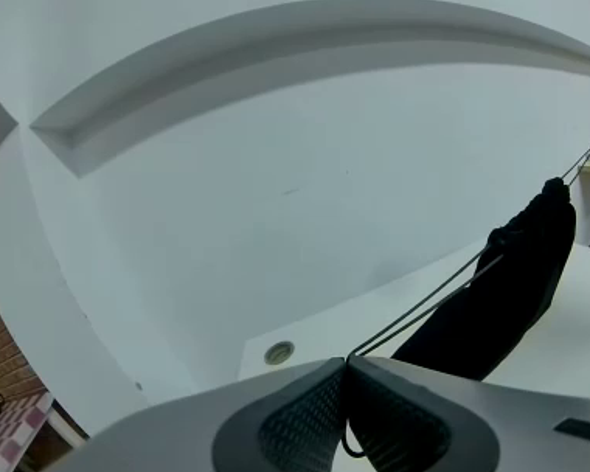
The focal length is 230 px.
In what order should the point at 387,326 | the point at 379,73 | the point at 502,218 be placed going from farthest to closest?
the point at 502,218, the point at 379,73, the point at 387,326

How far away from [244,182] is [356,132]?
35.3 centimetres

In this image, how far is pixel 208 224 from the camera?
2.154 ft

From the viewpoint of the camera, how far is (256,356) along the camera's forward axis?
472mm

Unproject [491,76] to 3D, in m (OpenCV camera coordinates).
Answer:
(0.758, -0.672, 0.638)

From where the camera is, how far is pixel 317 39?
0.58 m

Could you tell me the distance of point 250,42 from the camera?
552mm

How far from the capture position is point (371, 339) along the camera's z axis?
14.23 inches

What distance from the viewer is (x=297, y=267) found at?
0.70m

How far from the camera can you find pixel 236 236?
2.196 feet

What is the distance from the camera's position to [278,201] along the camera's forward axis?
66.3cm

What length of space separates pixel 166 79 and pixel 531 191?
1.48 metres

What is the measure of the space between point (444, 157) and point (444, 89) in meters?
0.25

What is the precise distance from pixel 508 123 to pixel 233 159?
1.08m

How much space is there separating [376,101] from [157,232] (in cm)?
74.8

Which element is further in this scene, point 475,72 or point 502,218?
point 502,218

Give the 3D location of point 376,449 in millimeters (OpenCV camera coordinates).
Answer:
(31, 92, 74)

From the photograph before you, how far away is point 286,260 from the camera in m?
0.69

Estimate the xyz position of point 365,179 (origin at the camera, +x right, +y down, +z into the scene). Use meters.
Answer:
(0.209, -0.174, 0.673)

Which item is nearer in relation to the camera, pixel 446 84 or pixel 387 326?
pixel 387 326

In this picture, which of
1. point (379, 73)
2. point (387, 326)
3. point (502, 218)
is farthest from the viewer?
point (502, 218)

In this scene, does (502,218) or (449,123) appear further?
(502,218)

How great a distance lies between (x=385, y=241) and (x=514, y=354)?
52.3 cm
